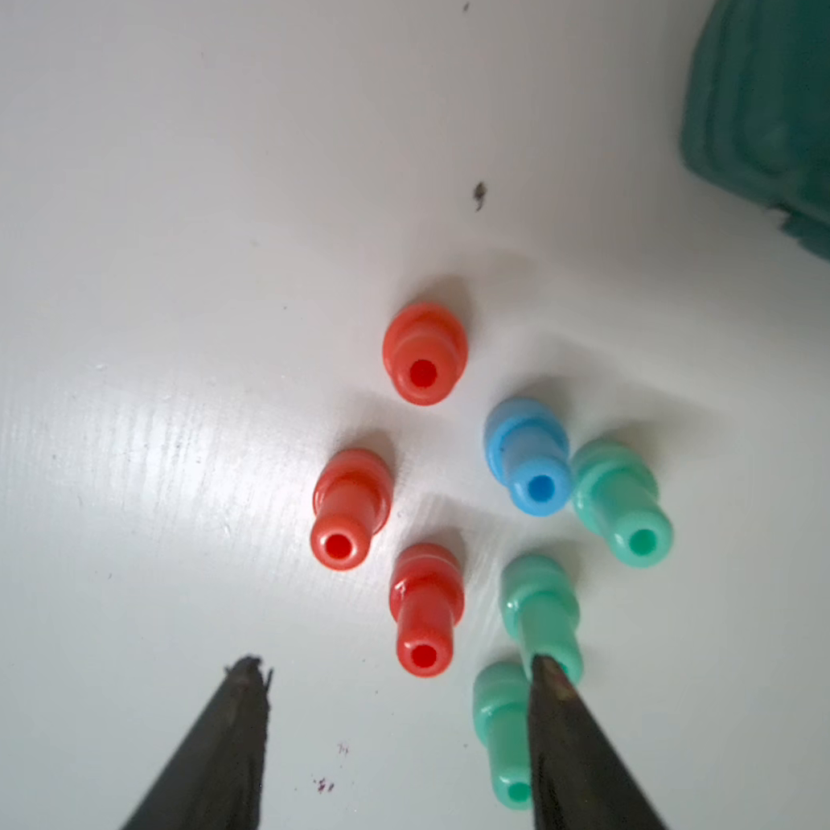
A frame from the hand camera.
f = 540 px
Operator: Tell me how much farther the gripper must advance to line up with the red cap seen at (x=424, y=338). (Unit: mm) Leave out the unit.
Robot: 71
Operator: The red cap seen at (x=424, y=338) — how much sideways and how much up or down to line up? (Unit: mm) Leave out the unit. Positive means right and down.
Robot: (+6, -35)
